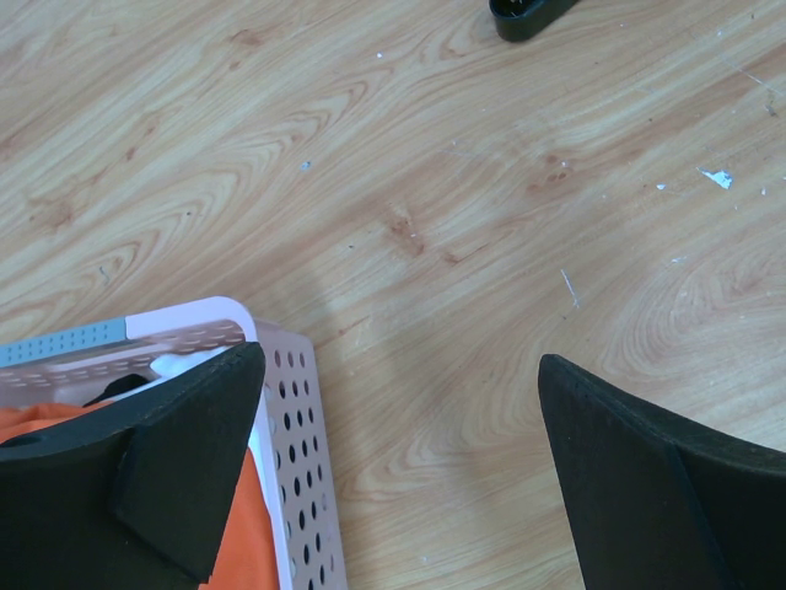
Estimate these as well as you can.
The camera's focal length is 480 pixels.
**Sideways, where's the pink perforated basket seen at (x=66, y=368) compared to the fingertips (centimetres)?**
17.8 cm left.

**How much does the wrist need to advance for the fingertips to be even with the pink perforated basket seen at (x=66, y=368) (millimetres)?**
Around 49 mm.

